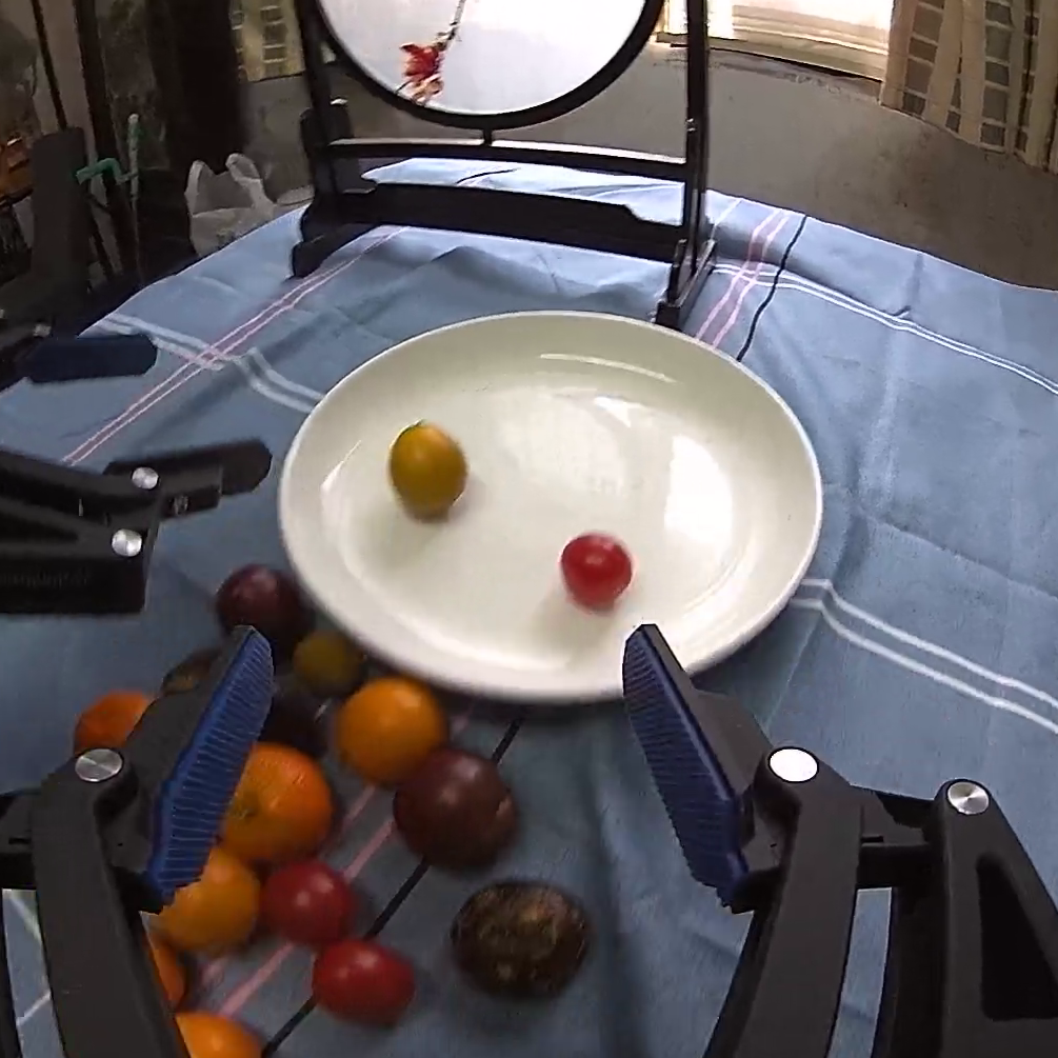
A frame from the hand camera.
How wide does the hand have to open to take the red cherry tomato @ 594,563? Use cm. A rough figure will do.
Roughly 3 centimeters
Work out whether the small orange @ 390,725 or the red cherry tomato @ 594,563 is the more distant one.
The red cherry tomato
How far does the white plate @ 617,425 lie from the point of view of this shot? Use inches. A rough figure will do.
Roughly 14 inches
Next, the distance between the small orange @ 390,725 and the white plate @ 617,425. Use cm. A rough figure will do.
Roughly 21 centimeters
